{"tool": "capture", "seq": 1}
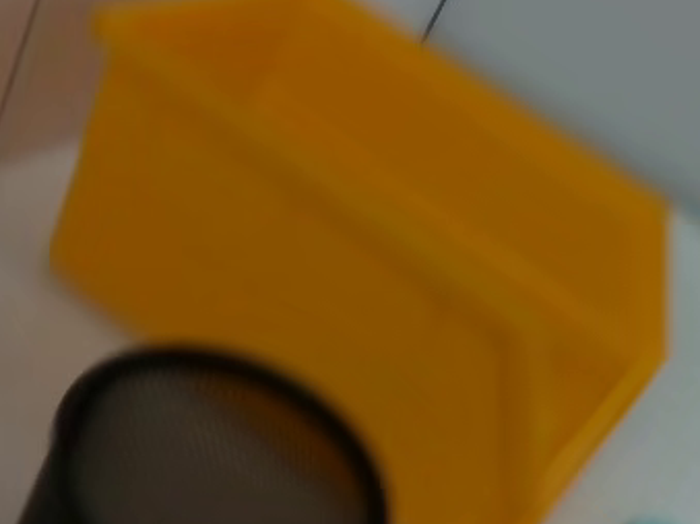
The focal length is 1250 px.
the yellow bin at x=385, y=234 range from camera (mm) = 396
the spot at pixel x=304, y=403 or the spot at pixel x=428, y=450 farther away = spot at pixel x=428, y=450
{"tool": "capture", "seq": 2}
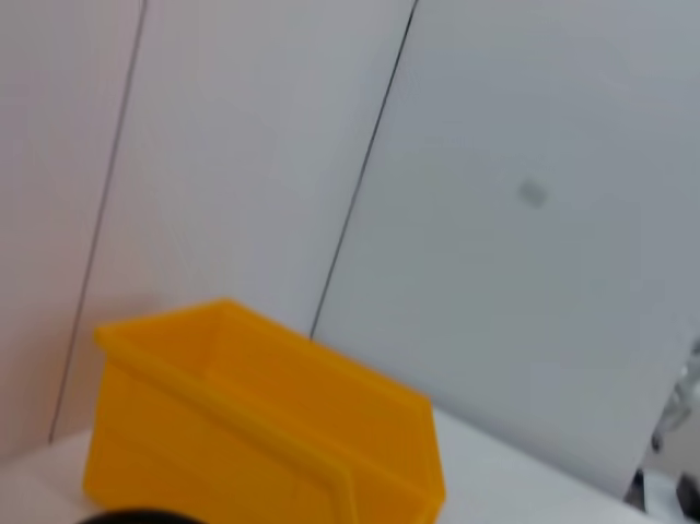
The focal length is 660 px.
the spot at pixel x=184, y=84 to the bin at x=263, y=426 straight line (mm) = 252
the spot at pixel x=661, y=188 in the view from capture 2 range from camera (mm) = 675
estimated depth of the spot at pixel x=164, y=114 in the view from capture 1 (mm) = 427
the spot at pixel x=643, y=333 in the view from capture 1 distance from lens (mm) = 504
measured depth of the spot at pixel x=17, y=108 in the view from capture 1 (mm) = 522
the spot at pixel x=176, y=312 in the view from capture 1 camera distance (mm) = 462
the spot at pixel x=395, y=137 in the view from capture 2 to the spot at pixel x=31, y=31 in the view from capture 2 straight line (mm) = 478
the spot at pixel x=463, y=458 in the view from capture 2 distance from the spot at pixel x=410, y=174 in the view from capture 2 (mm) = 325
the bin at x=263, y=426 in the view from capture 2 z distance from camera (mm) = 363
